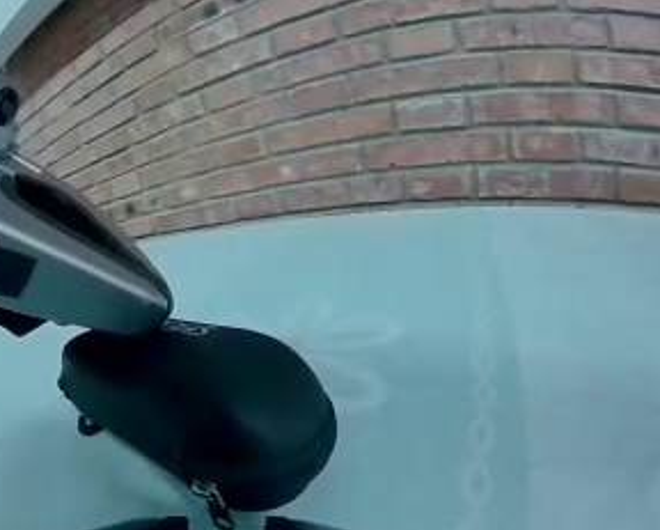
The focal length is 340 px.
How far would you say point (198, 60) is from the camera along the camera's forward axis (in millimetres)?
657

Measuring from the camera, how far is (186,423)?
0.10 m

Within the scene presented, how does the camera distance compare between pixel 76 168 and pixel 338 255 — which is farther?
pixel 76 168

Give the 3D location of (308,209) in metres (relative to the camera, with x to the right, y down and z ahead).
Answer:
(-0.041, -0.109, 0.706)

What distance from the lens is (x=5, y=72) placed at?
2.515ft

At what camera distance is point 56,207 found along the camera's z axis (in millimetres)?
129

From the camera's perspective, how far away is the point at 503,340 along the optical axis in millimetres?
214

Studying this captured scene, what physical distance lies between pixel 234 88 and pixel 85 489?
716mm

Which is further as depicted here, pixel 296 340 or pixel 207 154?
pixel 207 154

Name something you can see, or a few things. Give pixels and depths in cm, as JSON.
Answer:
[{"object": "case", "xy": [205, 411], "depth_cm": 10.4}]

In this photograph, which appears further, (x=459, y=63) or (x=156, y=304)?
(x=459, y=63)

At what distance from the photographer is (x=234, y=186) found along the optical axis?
73.2 cm

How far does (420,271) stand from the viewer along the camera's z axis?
334 mm

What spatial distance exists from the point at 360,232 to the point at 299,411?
15.73 inches

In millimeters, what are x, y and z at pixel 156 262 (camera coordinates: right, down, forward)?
(-280, -13, 529)

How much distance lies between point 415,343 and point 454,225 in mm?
293

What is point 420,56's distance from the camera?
56.8 cm
